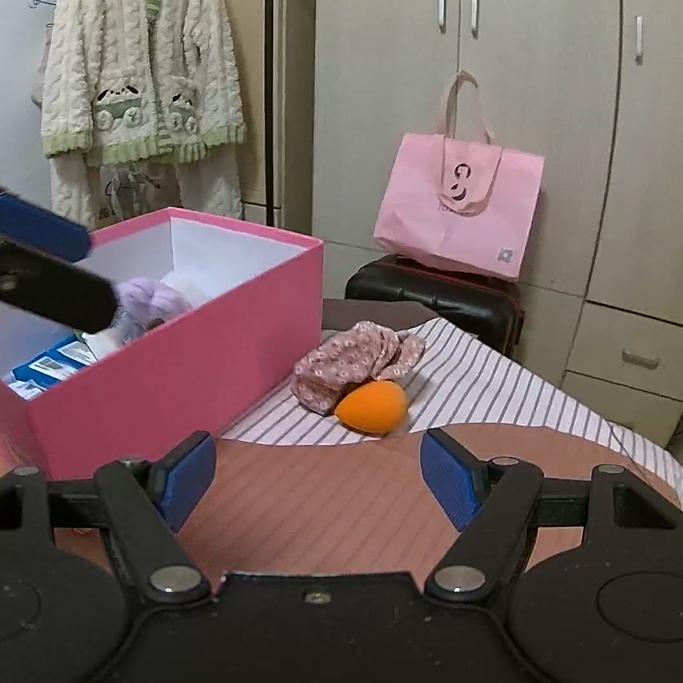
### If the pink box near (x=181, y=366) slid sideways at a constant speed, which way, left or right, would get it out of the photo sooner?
left

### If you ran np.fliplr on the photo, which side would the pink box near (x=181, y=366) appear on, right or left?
right

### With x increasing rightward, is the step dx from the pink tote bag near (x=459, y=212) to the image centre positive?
no

